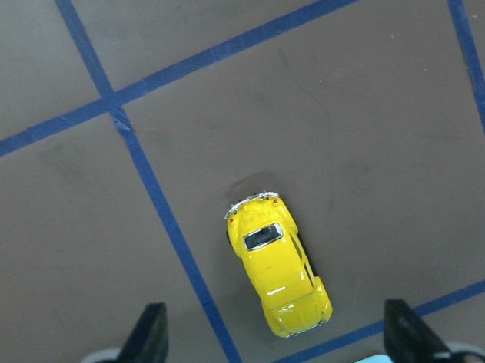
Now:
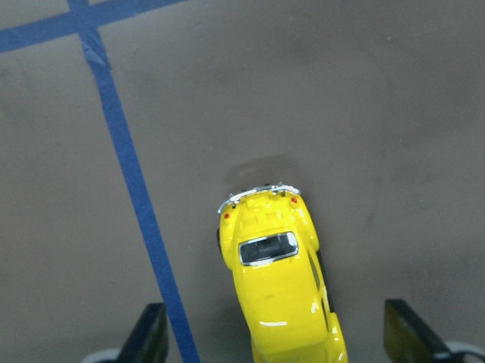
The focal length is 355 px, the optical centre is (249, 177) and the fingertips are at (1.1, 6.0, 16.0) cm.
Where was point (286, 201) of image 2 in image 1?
[270, 203]
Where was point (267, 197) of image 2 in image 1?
[257, 202]
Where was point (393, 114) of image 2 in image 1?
[333, 131]
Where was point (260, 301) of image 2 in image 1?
[263, 272]
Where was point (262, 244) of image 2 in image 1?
[258, 234]
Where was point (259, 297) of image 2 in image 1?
[262, 270]
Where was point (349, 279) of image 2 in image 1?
[323, 250]
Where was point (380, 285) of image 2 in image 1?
[346, 250]
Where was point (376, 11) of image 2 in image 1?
[308, 66]
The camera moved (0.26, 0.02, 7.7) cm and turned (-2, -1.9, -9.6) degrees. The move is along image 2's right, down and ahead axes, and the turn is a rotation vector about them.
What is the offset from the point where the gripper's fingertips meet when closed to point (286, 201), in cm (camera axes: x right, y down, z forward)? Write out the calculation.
Same point in image 1: (270, 203)
Lens distortion: small
Corrected for the turn = (270, 203) rotated by (2, 1.9, 9.6) degrees = (278, 195)
Parallax in x = 278 - 286 = -8 px, too small to triangulate
Estimated depth ≈ 16.6 cm
Right of the camera = (x - centre x) × depth / focal length = (286 - 249) × 16.6 / 355 = 1.7 cm
Down from the camera = (y - centre y) × depth / focal length = (201 - 177) × 16.6 / 355 = 1.1 cm
From the fingertips = (right, down, depth) - fingertips = (1.7, 1.1, 16.6) - (1.1, 6.0, 16.0) = (0.6, -4.9, 0.6) cm
Would the fingertips close on that exact spot? no
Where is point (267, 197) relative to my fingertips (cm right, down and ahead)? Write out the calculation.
Same point in image 1: (257, 202)
Lens distortion: small
Corrected for the turn = (257, 202) rotated by (2, 1.9, 9.6) degrees = (265, 192)
Parallax in y = 192 - 197 = -5 px, too small to triangulate
Estimated depth ≈ 16.7 cm
Right of the camera = (x - centre x) × depth / focal length = (267 - 249) × 16.7 / 355 = 0.8 cm
Down from the camera = (y - centre y) × depth / focal length = (197 - 177) × 16.7 / 355 = 0.9 cm
From the fingertips = (right, down, depth) - fingertips = (0.8, 0.9, 16.7) - (1.1, 6.0, 16.0) = (-0.3, -5.1, 0.7) cm
Would the fingertips close on that exact spot? no
